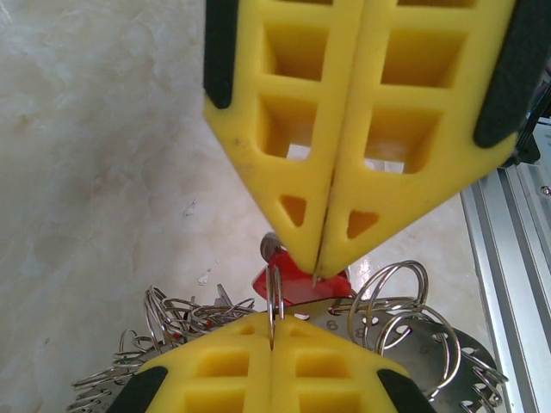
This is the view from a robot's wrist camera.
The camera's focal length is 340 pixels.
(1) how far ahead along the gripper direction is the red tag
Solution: 0.026 m
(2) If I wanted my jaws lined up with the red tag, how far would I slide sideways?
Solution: right: 0.021 m
